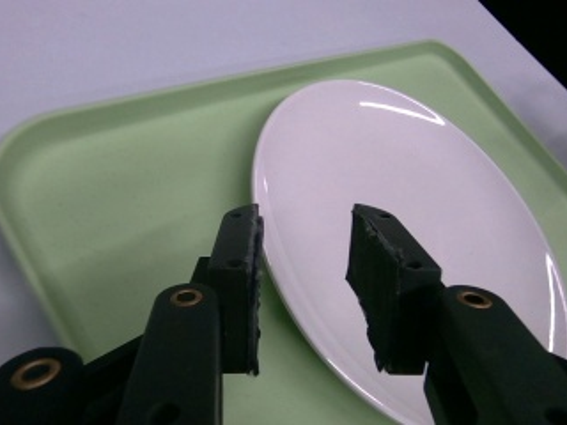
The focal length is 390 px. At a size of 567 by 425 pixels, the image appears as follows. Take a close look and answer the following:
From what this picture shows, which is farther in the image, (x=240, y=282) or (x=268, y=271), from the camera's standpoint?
(x=268, y=271)

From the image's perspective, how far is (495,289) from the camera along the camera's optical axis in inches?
8.91

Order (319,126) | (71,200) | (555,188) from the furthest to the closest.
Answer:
(555,188) → (319,126) → (71,200)

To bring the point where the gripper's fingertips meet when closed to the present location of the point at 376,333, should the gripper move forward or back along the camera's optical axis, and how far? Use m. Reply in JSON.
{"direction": "back", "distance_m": 0.028}

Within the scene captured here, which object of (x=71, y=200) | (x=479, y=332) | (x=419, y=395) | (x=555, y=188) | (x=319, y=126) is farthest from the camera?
(x=555, y=188)

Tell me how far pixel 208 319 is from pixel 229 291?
0.040 feet

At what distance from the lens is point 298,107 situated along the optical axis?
8.38 inches

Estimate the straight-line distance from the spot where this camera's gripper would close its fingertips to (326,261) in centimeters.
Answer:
7.9

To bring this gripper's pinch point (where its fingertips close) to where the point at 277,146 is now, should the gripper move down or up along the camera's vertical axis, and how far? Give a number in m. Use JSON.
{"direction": "up", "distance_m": 0.041}

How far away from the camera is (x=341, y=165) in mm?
222

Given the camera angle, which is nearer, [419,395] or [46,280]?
[46,280]

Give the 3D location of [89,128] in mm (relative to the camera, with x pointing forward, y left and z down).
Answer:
(162, 83, -36)

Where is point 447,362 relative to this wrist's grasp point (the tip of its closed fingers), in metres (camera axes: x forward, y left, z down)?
(-0.046, -0.022, 0.019)

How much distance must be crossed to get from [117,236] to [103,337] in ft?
0.128

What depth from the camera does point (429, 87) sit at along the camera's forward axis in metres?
0.329

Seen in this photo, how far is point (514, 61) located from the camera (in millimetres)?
462

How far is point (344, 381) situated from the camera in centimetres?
14.2

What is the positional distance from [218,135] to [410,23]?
0.941ft

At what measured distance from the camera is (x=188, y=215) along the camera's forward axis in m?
0.170

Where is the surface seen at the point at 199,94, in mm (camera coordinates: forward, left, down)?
(195, 43, -60)

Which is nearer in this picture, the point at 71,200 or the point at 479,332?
the point at 479,332

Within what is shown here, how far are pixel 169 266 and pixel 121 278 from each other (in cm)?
1.9

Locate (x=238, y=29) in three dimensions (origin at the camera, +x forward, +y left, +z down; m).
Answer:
(0.257, 0.031, -0.123)

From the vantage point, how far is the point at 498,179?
0.872 feet

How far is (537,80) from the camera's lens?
0.466 metres

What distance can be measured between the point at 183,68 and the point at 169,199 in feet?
0.297

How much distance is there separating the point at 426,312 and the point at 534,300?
198mm
